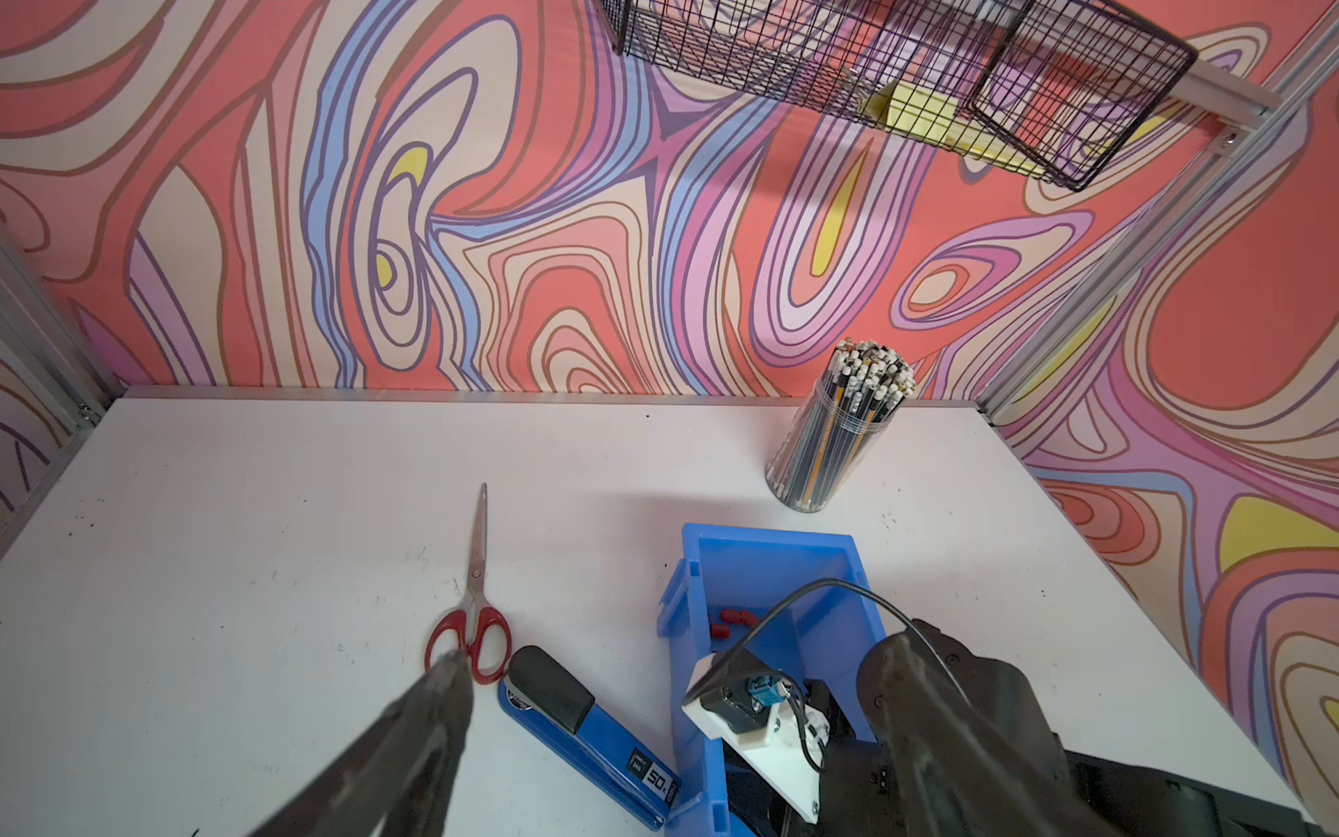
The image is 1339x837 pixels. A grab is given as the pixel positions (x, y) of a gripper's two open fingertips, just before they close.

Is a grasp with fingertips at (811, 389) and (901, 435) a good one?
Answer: No

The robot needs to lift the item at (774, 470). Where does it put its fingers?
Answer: [[826, 356], [900, 416]]

